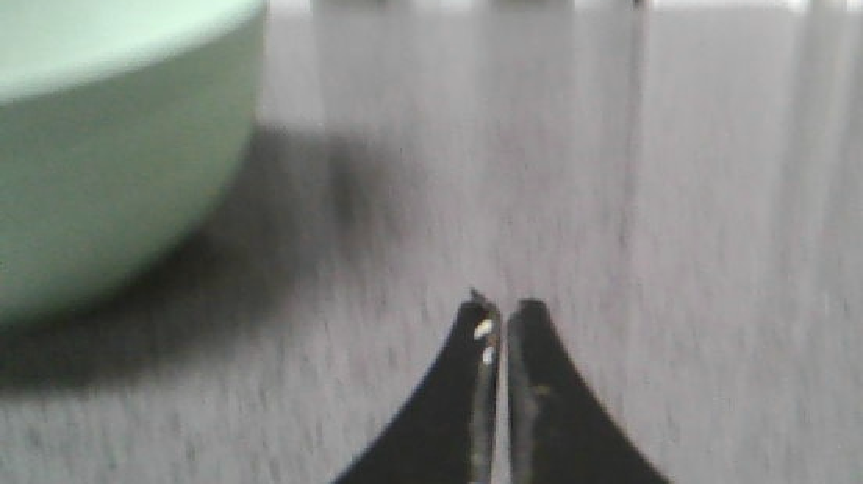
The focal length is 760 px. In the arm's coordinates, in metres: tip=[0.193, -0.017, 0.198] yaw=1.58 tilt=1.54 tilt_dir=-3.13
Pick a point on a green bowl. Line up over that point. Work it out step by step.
Green bowl: pixel (130, 39)
Going straight down, the gripper lands: below the image
Offset right in the image ≈ -0.172 m
Offset up in the image ≈ 0.258 m
Image right, in the arm's axes = (cos(yaw), sin(yaw)) = (cos(1.58), sin(1.58)) = (-0.009, 1.000)
Image up, in the arm's axes = (-sin(yaw), cos(yaw)) = (-1.000, -0.009)
Move = offset right × image right + offset up × image up = -0.172 × (-0.009, 1.000) + 0.258 × (-1.000, -0.009) = (-0.256, -0.174) m
Target = tip + move = (0.193, -0.017) + (-0.256, -0.174) = (-0.063, -0.191) m
Length of the move = √((-0.256)² + (-0.174)²) = 0.310 m
Already lined up (within 0.02 m)? 0.310 ≥ 0.02, so no
